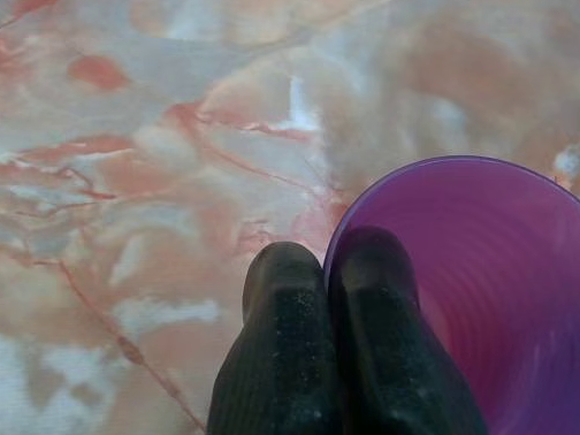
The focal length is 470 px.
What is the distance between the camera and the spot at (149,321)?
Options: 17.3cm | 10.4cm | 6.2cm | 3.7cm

17.3cm

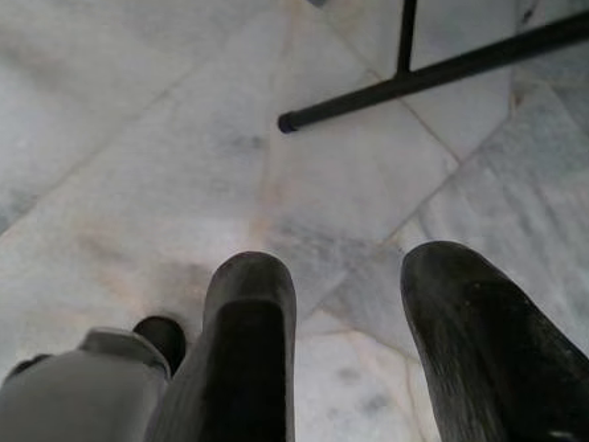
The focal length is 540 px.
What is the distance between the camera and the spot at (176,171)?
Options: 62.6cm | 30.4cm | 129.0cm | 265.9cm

62.6cm

